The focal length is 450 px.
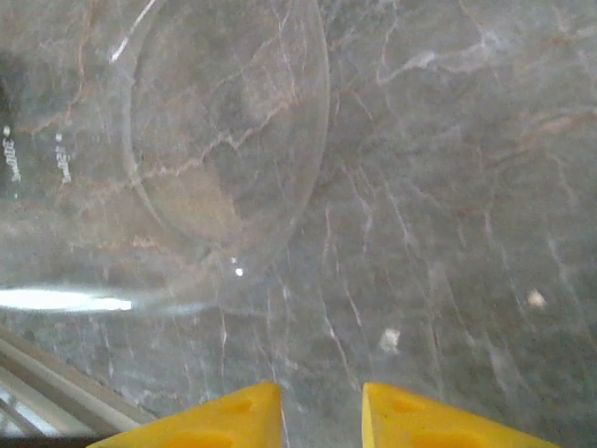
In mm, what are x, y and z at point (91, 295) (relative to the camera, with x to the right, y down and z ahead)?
(-92, 32, 202)

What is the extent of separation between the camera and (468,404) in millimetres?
98

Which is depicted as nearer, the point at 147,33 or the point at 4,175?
the point at 147,33

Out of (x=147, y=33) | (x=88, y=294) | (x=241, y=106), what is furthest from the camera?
(x=88, y=294)

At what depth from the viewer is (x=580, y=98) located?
8.1cm

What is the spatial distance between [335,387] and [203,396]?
0.059 m

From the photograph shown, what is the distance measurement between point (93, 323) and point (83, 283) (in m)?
0.019

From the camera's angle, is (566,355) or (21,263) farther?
(21,263)

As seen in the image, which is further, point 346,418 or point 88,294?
point 88,294

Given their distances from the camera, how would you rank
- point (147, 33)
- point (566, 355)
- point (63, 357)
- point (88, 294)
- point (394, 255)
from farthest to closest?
point (63, 357) > point (88, 294) > point (147, 33) > point (394, 255) > point (566, 355)

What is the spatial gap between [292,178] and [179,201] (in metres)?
0.051

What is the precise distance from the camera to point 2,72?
0.791ft

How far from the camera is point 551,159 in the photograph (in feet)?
0.276

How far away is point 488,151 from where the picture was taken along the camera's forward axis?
0.301 ft

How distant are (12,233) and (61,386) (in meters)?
0.089

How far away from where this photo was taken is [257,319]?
0.137 metres

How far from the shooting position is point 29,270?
24.2cm

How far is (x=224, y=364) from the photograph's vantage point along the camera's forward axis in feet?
0.487

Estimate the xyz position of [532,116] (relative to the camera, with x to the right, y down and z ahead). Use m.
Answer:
(0.046, -0.021, 0.086)

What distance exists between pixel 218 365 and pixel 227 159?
0.225 feet

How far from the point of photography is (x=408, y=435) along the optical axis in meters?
0.067

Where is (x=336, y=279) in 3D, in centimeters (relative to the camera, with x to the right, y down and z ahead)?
(1.0, 1.5, 11.8)

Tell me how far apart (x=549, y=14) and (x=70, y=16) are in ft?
0.613
